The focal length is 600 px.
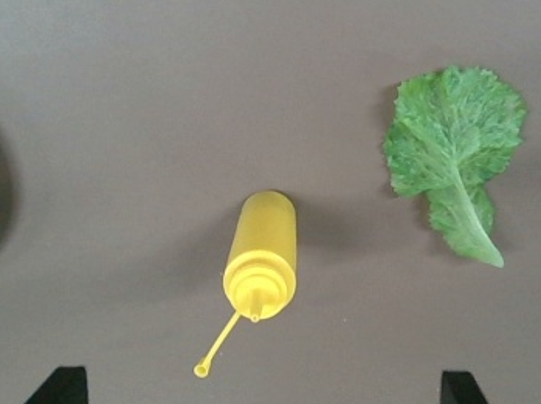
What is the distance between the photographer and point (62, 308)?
573 mm

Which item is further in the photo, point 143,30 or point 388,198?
point 388,198

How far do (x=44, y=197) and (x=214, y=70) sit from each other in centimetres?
18.9

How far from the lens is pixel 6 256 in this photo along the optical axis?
1.831 ft

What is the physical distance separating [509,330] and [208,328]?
28.2cm

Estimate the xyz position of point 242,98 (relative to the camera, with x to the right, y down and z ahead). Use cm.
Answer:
(-2.3, -8.6, 49.6)

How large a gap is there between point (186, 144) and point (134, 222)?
0.09 metres

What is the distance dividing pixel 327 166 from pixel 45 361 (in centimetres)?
33.0

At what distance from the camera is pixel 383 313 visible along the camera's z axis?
0.56 metres

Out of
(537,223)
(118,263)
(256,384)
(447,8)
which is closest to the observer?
(447,8)

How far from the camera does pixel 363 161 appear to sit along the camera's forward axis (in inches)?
20.05

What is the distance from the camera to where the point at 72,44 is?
0.49 metres

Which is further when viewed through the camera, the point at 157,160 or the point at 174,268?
the point at 174,268

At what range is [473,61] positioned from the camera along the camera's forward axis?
0.47 metres

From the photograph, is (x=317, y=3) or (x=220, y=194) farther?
(x=220, y=194)

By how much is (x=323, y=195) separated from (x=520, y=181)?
17.1 cm

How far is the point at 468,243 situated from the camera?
49.3 centimetres

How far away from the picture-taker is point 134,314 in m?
0.57

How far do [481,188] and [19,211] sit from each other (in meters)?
0.40

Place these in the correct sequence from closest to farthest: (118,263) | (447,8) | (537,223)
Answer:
(447,8), (537,223), (118,263)

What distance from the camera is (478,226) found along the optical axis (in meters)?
0.48

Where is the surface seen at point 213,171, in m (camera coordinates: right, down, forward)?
(-0.049, -0.027, 0.519)

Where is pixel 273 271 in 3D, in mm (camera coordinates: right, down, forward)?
(2, 44, 389)
